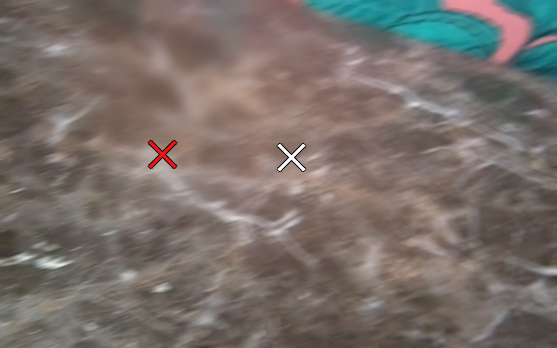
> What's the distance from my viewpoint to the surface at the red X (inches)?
13.8 inches
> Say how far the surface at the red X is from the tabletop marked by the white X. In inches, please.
5.0 inches
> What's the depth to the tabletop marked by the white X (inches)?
14.3 inches
